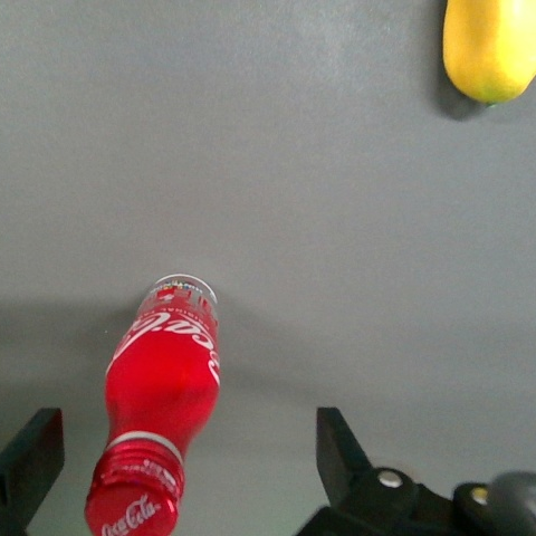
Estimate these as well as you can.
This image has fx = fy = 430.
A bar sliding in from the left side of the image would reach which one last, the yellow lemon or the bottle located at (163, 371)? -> the yellow lemon
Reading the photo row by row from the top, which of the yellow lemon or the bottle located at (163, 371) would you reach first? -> the yellow lemon
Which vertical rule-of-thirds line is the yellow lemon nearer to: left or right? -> right
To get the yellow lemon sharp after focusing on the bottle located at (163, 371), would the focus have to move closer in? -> no
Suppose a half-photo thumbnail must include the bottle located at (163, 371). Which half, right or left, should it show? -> left
